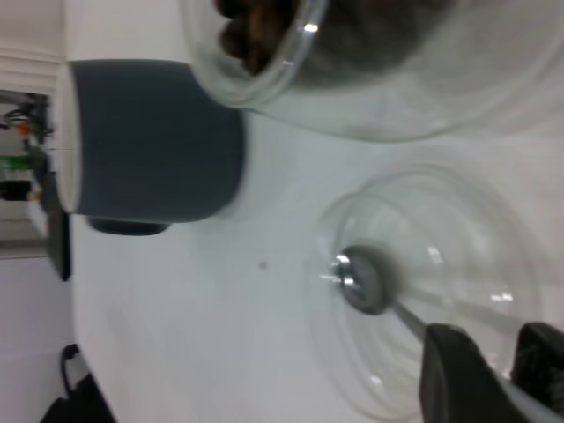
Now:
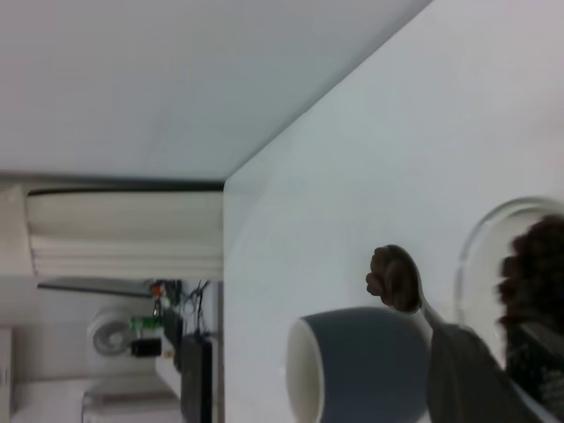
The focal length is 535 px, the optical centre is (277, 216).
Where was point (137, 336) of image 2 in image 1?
[6, 177]
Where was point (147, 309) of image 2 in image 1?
[13, 149]
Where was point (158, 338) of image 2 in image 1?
[27, 180]
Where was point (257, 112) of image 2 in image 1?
out of view
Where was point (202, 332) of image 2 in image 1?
hidden
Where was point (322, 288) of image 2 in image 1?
hidden
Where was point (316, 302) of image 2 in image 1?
hidden
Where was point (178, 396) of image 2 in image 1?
[46, 237]
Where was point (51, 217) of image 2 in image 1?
out of view
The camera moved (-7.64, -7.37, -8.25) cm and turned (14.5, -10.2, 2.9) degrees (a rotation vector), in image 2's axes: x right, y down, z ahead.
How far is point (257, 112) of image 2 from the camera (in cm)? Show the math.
In image 1: out of view, so can't triangulate
Depth by eye ≈ 64.4 cm
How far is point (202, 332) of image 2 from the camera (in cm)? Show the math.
In image 1: hidden, so can't triangulate
Depth by eye ≈ 156.2 cm
